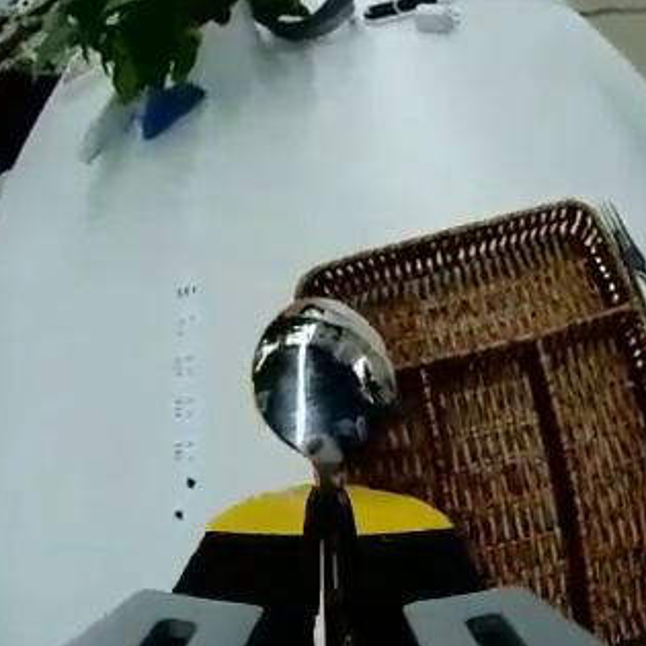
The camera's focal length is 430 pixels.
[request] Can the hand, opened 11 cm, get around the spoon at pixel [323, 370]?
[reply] Yes.
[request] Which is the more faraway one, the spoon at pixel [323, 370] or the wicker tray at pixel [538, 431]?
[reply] The wicker tray.
